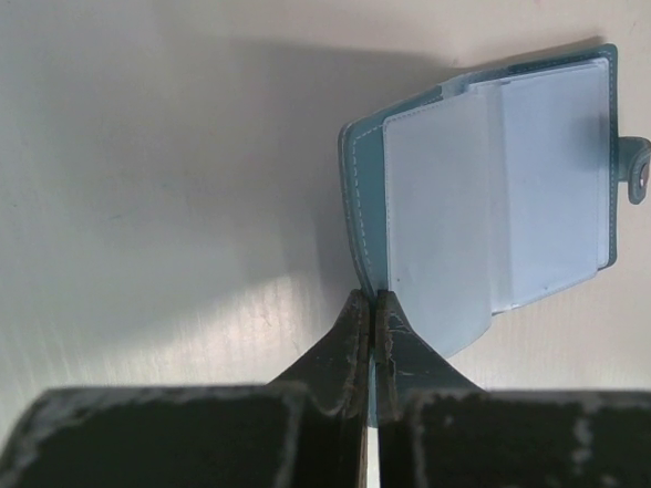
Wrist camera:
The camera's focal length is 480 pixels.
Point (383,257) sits 0.141 m from the camera.
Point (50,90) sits 0.129 m from the camera.
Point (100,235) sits 0.142 m from the camera.
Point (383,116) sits 0.133 m from the camera.
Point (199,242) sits 0.153 m from the camera.
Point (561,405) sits 0.031 m from the camera.
